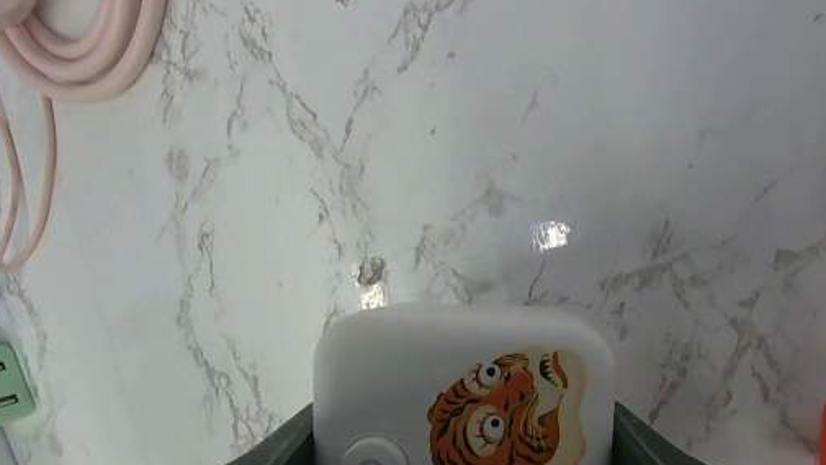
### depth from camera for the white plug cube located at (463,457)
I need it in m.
0.116

